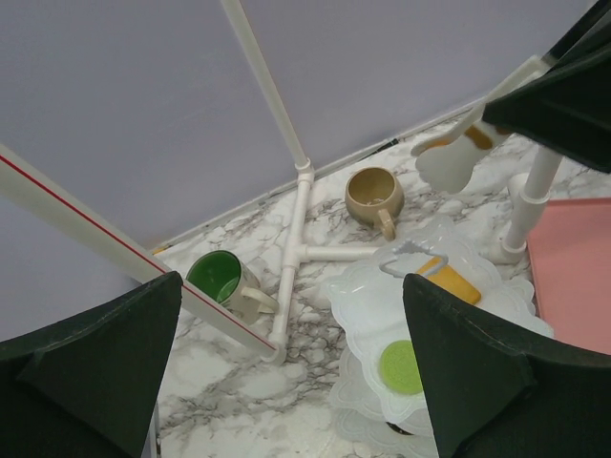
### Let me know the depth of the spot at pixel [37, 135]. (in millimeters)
575 mm

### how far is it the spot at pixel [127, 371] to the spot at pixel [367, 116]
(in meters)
0.713 m

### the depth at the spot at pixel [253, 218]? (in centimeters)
79.5 cm

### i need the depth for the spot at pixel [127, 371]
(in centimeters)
10.5 cm

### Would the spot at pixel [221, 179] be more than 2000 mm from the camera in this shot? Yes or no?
no

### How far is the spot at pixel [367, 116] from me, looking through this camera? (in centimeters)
74.2 cm

